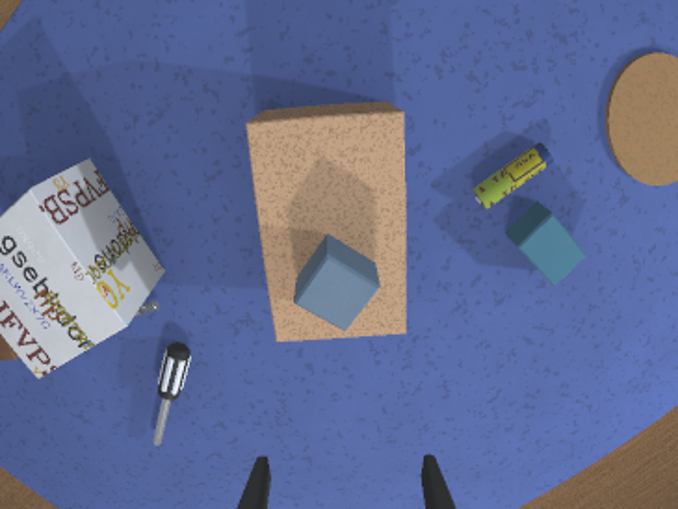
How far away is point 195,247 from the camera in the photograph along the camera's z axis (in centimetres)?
27.8

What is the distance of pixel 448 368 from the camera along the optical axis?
0.318 m

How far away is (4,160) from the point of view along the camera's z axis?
0.249 m

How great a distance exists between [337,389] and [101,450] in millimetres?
222

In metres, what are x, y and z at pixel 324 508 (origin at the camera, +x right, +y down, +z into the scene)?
(-0.014, 0.227, 0.378)

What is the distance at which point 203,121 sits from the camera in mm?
249

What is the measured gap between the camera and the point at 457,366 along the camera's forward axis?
12.50 inches

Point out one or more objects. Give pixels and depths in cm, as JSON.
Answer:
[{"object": "box", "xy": [335, 199], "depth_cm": 20.7}, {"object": "coaster", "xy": [656, 119], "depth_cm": 24.4}, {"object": "battery", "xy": [513, 175], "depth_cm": 25.0}, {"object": "block", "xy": [337, 283], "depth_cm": 19.3}, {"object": "screwdriver", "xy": [171, 381], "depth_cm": 29.7}]

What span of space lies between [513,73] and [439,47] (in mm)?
45

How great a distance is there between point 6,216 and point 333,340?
213mm

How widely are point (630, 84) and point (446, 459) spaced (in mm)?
314

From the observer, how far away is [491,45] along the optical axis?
23.5 cm

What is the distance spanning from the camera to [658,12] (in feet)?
0.722

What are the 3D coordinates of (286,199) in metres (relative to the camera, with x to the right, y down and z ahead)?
(-0.023, -0.024, 0.206)

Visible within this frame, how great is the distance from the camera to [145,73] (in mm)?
236
